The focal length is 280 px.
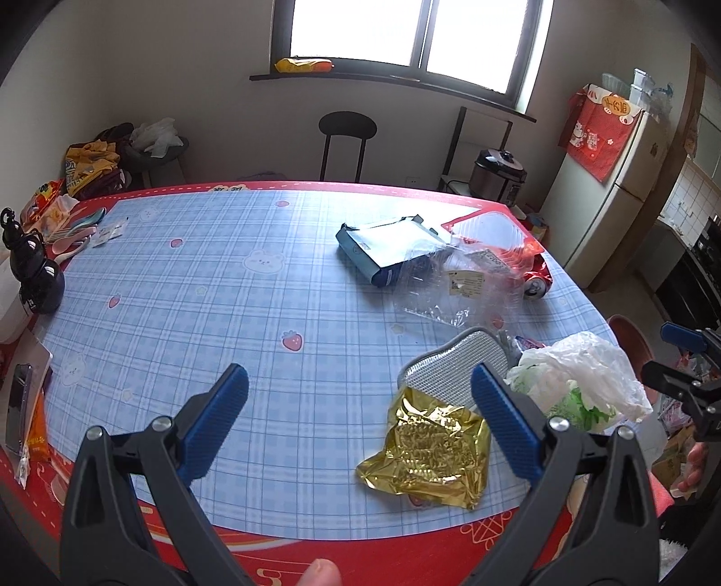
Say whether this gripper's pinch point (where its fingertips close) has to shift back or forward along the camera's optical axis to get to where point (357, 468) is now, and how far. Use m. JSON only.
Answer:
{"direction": "forward", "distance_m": 0.105}

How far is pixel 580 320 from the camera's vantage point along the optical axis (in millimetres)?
382

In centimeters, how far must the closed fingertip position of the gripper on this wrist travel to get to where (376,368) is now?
19.8

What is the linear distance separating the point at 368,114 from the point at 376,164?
0.292 m

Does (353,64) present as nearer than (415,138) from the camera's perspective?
Yes

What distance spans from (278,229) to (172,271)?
202mm

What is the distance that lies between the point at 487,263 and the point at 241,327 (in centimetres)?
35.5

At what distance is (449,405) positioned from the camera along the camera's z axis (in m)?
0.273

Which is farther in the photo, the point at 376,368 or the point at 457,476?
the point at 376,368

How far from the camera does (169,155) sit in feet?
2.706

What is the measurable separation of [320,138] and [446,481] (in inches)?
53.98

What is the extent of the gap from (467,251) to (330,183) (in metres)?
0.362

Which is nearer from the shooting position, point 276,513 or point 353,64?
point 276,513

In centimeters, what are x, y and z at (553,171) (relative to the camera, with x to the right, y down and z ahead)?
(136.6, -84.1, 148.8)

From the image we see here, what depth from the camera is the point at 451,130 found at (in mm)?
1266

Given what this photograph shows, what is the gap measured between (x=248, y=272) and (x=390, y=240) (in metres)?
0.227

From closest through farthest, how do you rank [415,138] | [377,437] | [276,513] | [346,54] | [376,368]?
[276,513] → [377,437] → [376,368] → [346,54] → [415,138]

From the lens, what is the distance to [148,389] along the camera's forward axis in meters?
0.251

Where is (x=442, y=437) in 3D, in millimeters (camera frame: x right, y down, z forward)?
(82, 148, 242)

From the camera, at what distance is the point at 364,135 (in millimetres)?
1036

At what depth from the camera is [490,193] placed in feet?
3.922

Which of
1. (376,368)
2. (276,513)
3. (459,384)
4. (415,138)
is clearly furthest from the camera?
(415,138)

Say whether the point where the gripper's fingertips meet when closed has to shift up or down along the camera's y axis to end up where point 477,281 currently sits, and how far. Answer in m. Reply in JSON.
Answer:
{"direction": "up", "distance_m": 0.047}

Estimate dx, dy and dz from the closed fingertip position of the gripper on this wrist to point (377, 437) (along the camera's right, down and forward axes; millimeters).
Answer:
(18, 121, 133)

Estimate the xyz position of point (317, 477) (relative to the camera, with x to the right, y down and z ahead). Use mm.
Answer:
(-43, 186, 227)

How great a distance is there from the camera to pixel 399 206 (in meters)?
0.566

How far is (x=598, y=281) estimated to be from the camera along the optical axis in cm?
153.5
